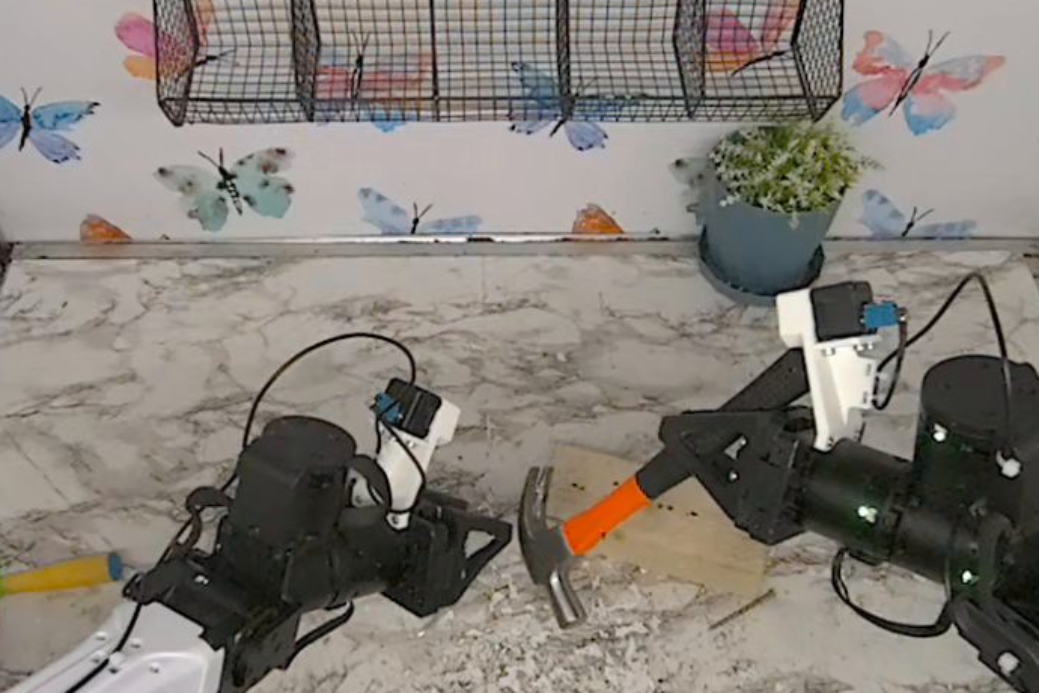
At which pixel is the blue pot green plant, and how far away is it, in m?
(765, 195), 1.098 m
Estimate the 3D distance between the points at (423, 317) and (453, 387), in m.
0.100
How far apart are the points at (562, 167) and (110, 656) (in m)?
0.780
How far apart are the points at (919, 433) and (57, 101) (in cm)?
90.4
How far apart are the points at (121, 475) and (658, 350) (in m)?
0.536
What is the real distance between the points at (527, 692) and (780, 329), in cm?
42.0
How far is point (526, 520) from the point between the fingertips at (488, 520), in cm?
5.9
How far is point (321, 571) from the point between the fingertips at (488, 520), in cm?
17.0
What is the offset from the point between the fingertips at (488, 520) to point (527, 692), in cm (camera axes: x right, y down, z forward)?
3.3, 15.1, 8.6
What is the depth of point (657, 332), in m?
1.166
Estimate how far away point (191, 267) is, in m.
1.225
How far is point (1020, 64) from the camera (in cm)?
110.2
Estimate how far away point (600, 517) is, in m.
0.740
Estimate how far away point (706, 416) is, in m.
0.676
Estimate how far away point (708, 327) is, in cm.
116.6
